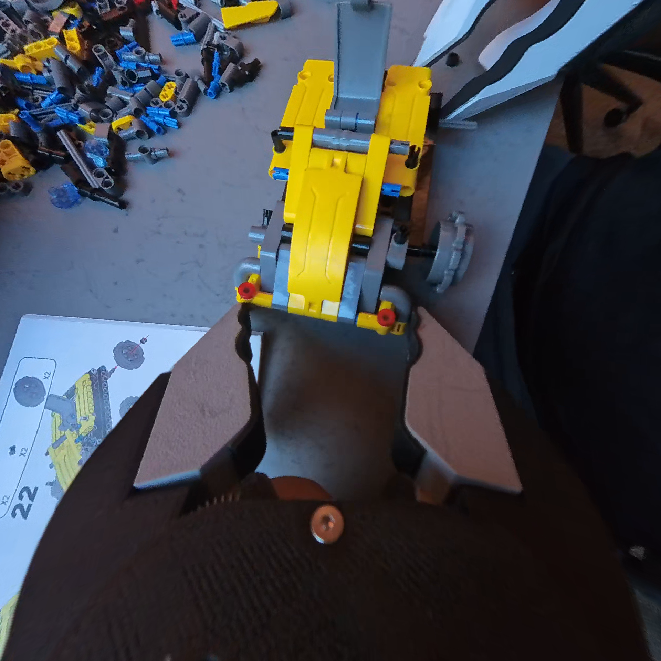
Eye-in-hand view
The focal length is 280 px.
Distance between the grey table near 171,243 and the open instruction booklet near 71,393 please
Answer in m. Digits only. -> 0.092
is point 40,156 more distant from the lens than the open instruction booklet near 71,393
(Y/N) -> Y
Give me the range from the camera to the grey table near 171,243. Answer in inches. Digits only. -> 6.2
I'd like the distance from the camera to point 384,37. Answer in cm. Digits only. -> 11.9
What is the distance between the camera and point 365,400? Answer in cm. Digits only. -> 14.4
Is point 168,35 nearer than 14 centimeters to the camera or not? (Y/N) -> N
